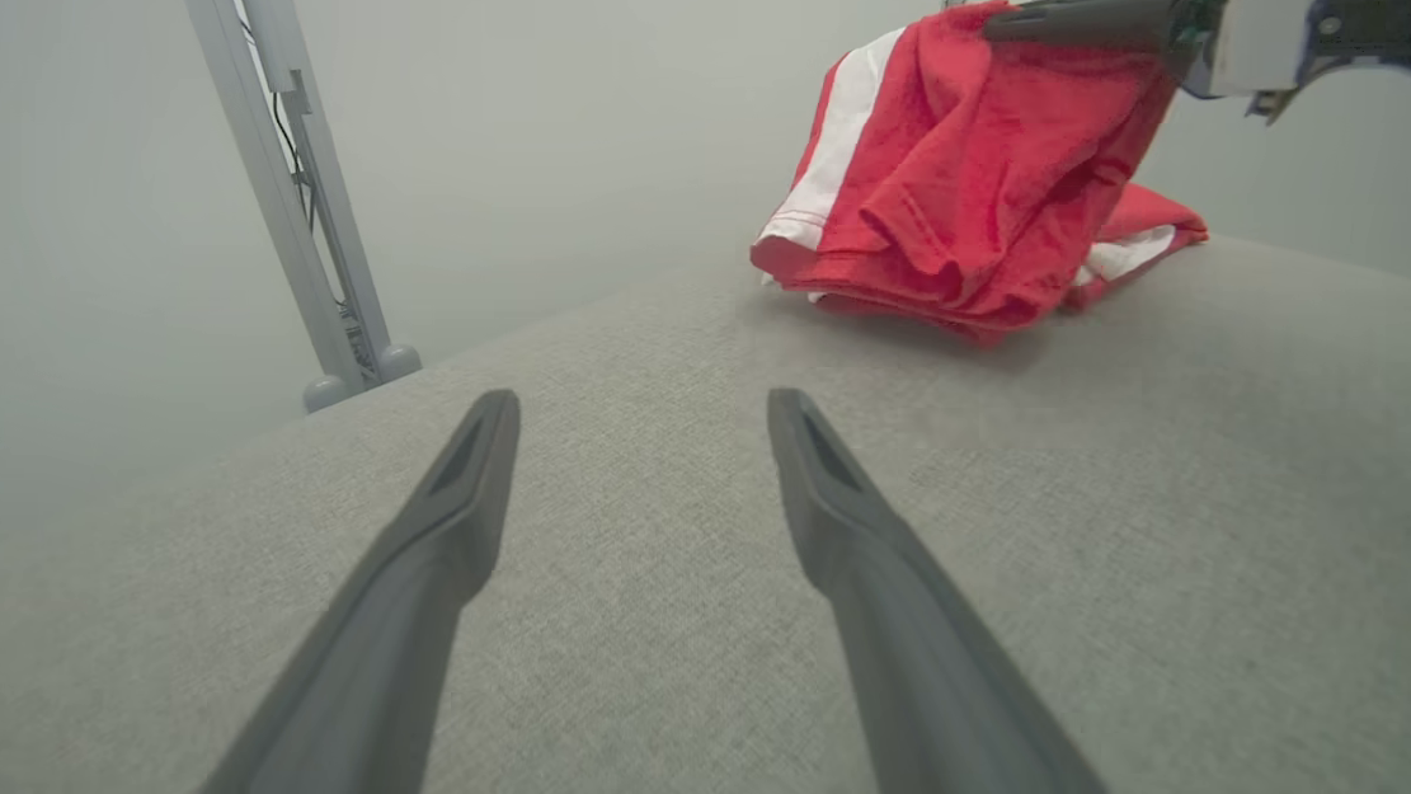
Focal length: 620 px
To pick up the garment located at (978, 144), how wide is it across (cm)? Approximately 14.2 cm
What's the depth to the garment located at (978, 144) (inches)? Approximately 10.5 in
